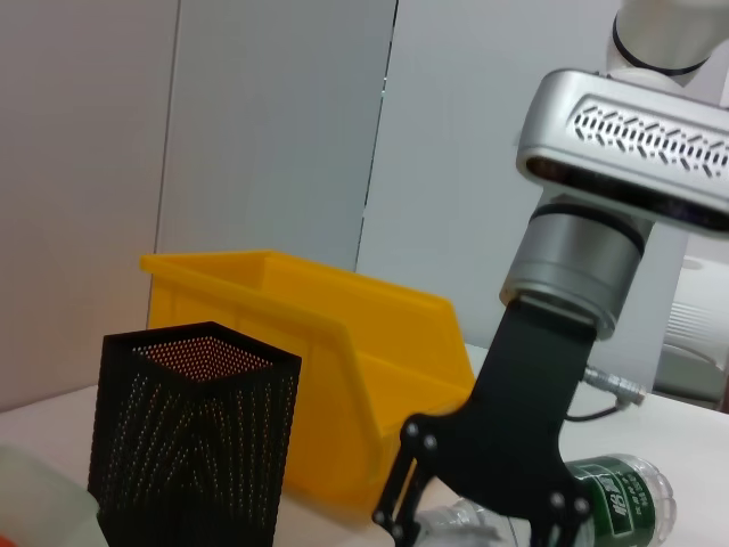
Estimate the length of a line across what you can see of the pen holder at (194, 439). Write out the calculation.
Physical size ≈ 9.7 cm
Opposite edges: (93, 427), (287, 448)
Size in pixels = sqrt((287 - 93)^2 + (448 - 427)^2) = 195 px
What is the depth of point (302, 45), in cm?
73.4
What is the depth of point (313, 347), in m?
0.421
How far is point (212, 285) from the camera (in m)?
0.464
